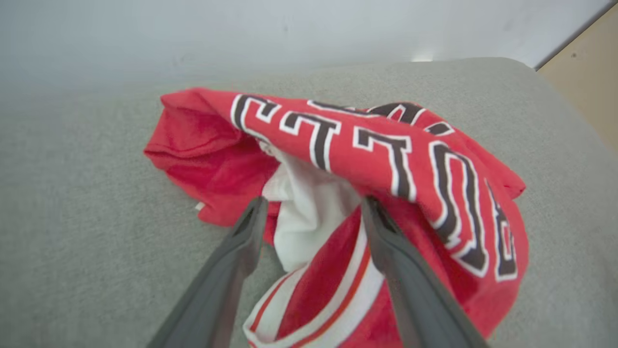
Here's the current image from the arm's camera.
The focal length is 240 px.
Pixel column 119, row 237 appears at a camera distance of 143 mm.
Pixel column 570, row 180 has a depth from the camera of 267 mm.
Measured from the camera, pixel column 540, row 331 is 162 mm away.
The distance between the lens and pixel column 570, row 249 is 208 mm.
The z-distance from the camera to pixel column 125, row 231 is 145 mm.
The photo places pixel column 126, row 265 at a depth of 135 mm.
